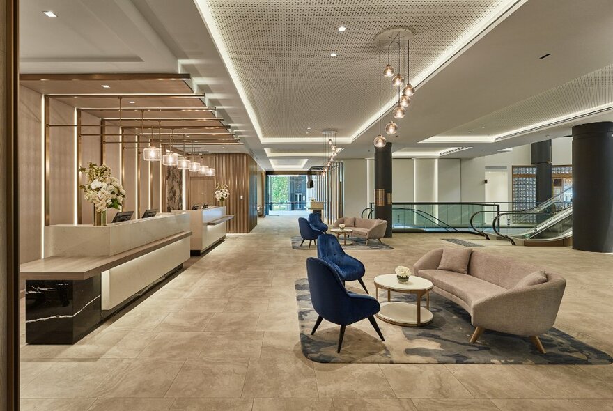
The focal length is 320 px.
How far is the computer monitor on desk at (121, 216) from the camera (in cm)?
493.8
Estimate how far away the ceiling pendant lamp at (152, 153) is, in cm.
558.2
